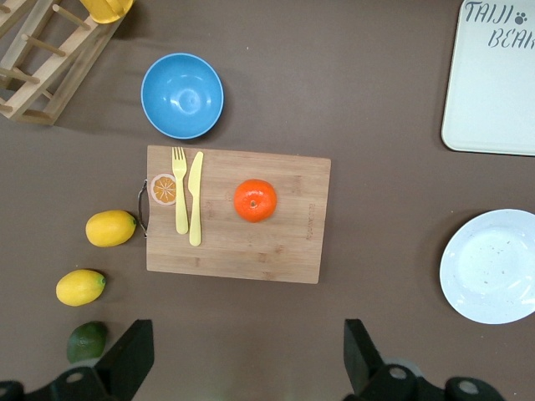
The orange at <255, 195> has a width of 7.0 cm.
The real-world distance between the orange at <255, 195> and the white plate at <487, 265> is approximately 46.8 cm.
